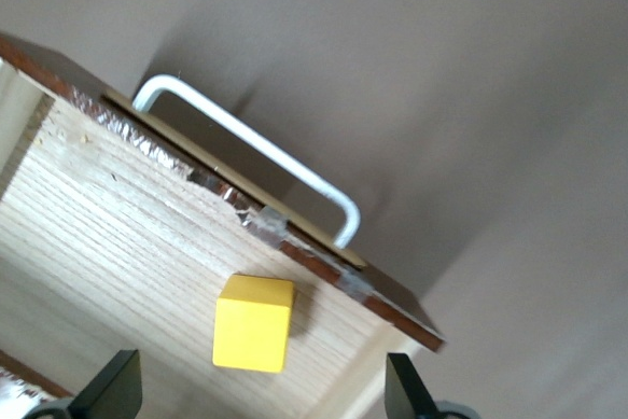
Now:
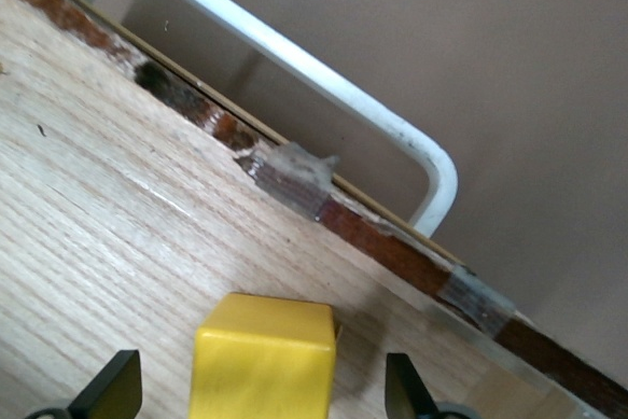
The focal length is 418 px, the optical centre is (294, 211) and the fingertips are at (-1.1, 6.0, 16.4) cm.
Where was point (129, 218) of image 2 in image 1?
[171, 230]
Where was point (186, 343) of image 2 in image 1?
[208, 303]
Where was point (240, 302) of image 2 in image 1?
[239, 280]
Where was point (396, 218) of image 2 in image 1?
[325, 238]
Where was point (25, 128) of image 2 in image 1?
[103, 175]
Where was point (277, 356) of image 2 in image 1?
[260, 312]
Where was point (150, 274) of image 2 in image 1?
[184, 263]
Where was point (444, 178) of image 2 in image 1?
[352, 216]
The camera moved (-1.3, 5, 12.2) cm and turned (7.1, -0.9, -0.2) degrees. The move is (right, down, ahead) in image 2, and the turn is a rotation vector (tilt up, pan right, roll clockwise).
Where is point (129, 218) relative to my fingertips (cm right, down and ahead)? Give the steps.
Match in image 1: (171, 230)
Lens distortion: small
Corrected for the turn = (171, 230) rotated by (-7.1, 0.9, 0.2) degrees = (176, 282)
Disparity in y = 282 − 218 = 64 px
Pixels from centre = 282 − 211 = 71 px
Depth = (focal length × move down − pixels from centre × move ahead) ÷ disparity = (418 × 5 − 71 × 12.2) ÷ 64 = (2090 − 866.2) ÷ 64 = 1223.8 ÷ 64 = 19.1 cm
Right of the camera = (x − centre x) × depth ÷ focal length = (129 − 294) × 19.1 ÷ 418 = -7.5 cm
Down from the camera = (y − centre y) × depth ÷ focal length = (218 − 211) × 19.1 ÷ 418 = 0.3 cm
Offset = (right, down, depth) − fingertips = (-7.5, 0.3, 19.1) − (-1.1, 6.0, 16.4) = (-6.4, -5.7, 2.7) cm
Is that point where the fingertips would close? no
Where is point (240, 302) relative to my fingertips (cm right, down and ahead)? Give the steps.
Match in image 1: (239, 280)
Lens distortion: small
Corrected for the turn = (239, 280) rotated by (-7.1, 0.9, 0.2) degrees = (244, 334)
Disparity in y = 334 − 302 = 32 px
Pixels from centre = 334 − 211 = 123 px
Depth = (focal length × move down − pixels from centre × move ahead) ÷ disparity = (418 × 5 − 123 × 12.2) ÷ 32 = (2090 − 1500.6) ÷ 32 = 589.4 ÷ 32 = 18.4 cm
Right of the camera = (x − centre x) × depth ÷ focal length = (240 − 294) × 18.4 ÷ 418 = -2.4 cm
Down from the camera = (y − centre y) × depth ÷ focal length = (302 − 211) × 18.4 ÷ 418 = 4.0 cm
Offset = (right, down, depth) − fingertips = (-2.4, 4.0, 18.4) − (-1.1, 6.0, 16.4) = (-1.3, -2.0, 2.0) cm
Is that point where the fingertips would close? no
